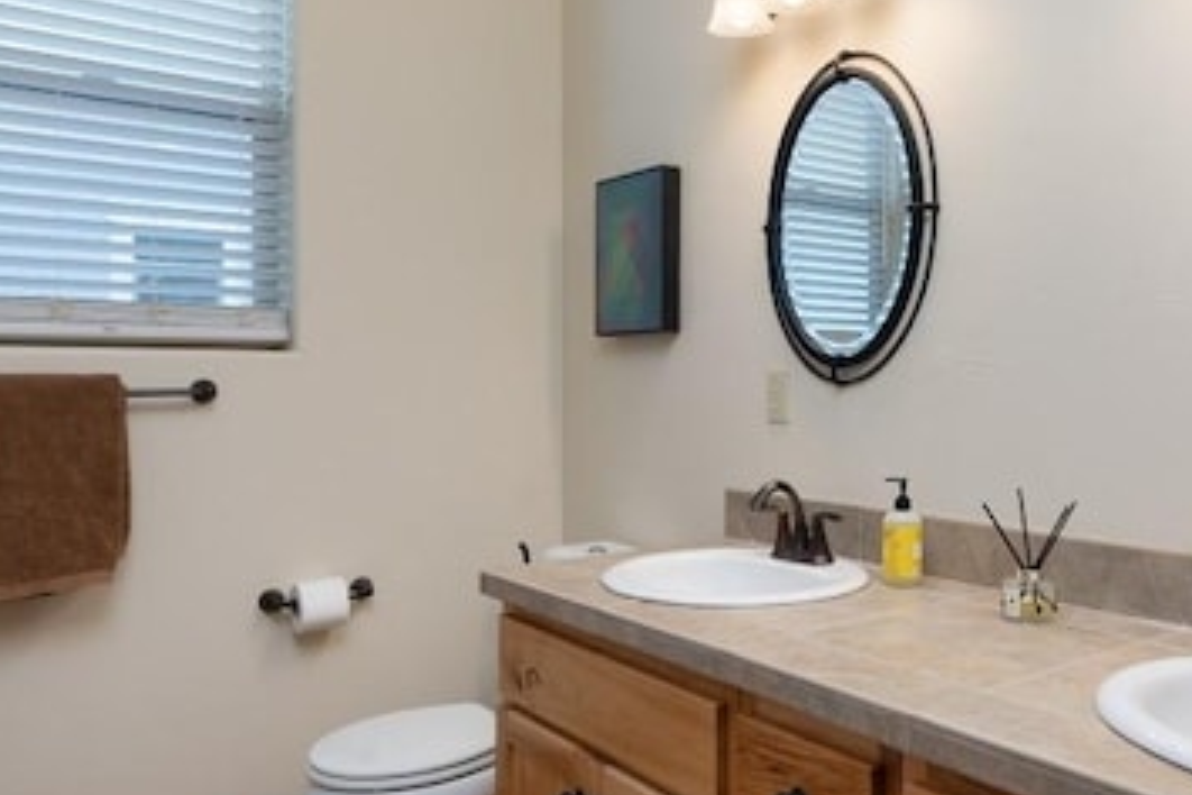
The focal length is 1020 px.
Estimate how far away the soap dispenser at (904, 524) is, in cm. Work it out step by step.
Endpoints: (902, 476), (902, 586)
Physical size ≈ 18.6 cm
Apparent size = 586 - 476 = 110 px
Distance from the camera = focal length · physical size / apparent size = 1020 · 18.6 / 110 = 172.5 cm
